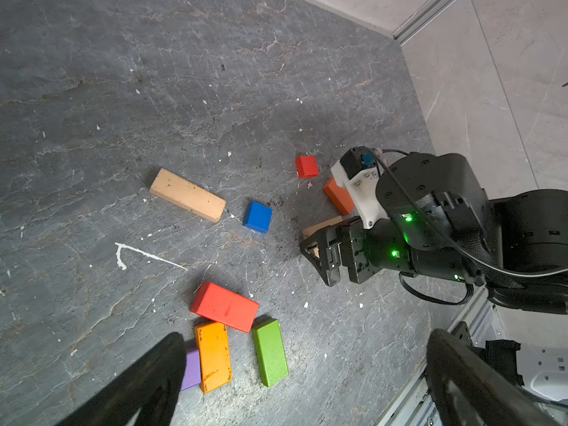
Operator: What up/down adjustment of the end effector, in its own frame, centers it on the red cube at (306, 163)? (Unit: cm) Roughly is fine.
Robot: down by 3 centimetres
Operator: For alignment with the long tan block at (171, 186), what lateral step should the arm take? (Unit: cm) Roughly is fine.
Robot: left by 14 centimetres
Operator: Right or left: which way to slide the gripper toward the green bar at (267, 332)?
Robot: left
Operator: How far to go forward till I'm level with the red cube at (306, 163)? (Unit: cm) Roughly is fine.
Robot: 31 centimetres
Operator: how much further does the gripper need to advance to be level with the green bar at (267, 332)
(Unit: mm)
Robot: 136 millimetres
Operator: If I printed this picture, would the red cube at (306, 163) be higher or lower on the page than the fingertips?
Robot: higher
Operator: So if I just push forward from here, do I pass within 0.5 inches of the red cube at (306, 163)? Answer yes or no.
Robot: no
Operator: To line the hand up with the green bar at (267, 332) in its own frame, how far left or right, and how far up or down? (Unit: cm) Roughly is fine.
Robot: left by 4 centimetres, then down by 17 centimetres
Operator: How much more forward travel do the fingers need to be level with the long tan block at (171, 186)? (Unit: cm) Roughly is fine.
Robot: 18 centimetres
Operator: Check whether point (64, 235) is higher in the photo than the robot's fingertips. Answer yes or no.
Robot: yes
